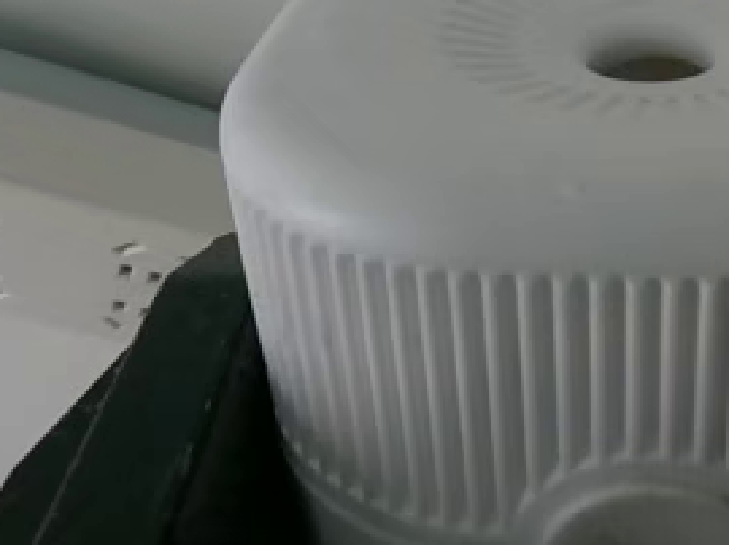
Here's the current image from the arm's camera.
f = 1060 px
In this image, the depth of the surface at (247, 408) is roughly 72 millimeters.
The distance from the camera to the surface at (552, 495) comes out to 63 millimeters.
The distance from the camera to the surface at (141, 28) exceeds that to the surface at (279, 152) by 154 millimeters.
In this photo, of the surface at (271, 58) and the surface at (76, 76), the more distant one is the surface at (76, 76).
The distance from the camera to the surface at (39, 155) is 213 millimeters.
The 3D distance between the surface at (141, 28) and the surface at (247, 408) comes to 161 millimeters.
